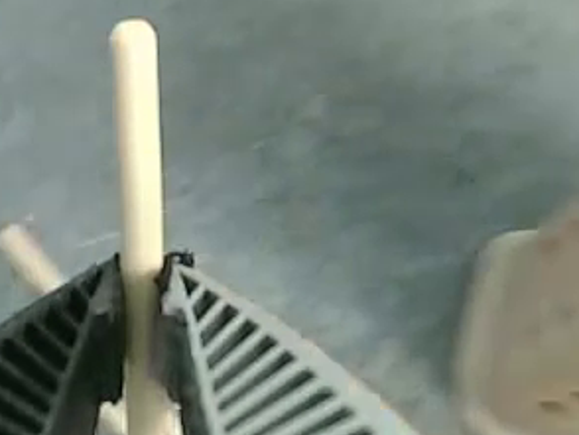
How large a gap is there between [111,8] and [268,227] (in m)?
0.093

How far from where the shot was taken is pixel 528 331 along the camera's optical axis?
26.3cm

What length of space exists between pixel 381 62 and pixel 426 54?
0.062 ft

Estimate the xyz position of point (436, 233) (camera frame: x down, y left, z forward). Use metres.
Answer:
(0.005, -0.047, 0.303)

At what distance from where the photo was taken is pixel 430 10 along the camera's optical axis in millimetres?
341

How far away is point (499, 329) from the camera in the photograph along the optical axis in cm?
28.1

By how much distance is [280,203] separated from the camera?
0.944ft

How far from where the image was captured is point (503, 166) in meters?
0.323

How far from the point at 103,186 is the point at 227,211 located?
0.040 meters

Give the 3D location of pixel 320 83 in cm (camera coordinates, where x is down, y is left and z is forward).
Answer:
(-4.7, -1.1, 31.1)

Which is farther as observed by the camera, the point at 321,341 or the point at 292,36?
the point at 292,36

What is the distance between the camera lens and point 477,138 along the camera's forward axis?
32.4 cm

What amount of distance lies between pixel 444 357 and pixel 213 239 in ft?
0.260

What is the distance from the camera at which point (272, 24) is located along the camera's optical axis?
0.315 metres

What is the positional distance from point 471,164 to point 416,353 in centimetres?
7.3

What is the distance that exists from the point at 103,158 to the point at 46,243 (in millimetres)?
34

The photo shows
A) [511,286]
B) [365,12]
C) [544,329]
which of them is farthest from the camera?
[365,12]

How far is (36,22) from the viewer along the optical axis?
0.284 metres

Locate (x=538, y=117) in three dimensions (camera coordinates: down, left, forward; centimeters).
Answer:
(-3.7, -8.9, 33.6)

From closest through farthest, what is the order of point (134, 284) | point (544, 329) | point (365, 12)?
point (134, 284)
point (544, 329)
point (365, 12)

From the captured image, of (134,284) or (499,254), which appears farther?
(499,254)

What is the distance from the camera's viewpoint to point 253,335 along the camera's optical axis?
0.113m
